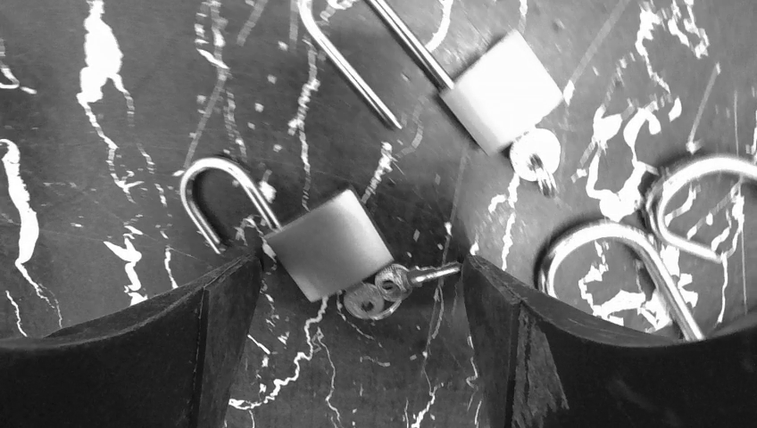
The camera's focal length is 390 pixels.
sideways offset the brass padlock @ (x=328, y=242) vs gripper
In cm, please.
left 1.0 cm
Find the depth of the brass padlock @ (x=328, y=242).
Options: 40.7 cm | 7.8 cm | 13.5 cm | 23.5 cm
13.5 cm
